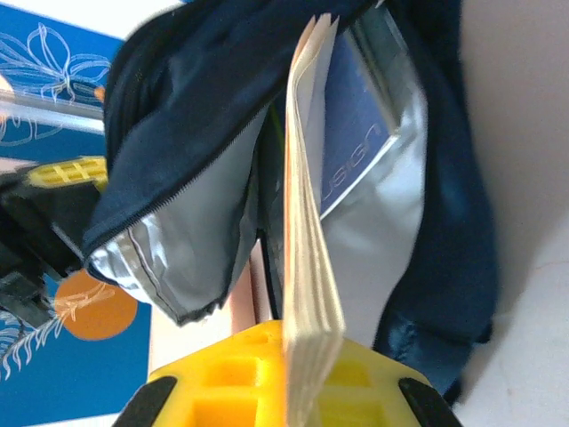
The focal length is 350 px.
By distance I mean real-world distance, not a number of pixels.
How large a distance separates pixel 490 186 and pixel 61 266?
11.21 inches

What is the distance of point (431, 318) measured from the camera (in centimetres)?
23.3

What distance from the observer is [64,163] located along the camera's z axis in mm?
228

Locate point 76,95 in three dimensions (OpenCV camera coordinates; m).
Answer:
(-0.458, -0.262, 0.770)

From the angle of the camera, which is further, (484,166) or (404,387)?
(484,166)

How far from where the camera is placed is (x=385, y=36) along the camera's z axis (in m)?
0.251

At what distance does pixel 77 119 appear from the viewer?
2.647 ft

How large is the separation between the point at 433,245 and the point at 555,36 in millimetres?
147

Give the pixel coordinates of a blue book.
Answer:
(356, 133)

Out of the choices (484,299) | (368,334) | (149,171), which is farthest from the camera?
(368,334)

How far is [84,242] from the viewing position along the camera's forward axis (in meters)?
0.200

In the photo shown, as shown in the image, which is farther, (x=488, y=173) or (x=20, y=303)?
(x=488, y=173)

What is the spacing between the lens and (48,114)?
780mm

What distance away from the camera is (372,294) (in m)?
0.315

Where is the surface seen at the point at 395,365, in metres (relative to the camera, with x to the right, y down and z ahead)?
(0.022, 0.029, 0.067)

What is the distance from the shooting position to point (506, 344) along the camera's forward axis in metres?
0.215

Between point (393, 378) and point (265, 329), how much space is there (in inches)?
1.29

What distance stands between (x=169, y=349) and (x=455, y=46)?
0.757 m
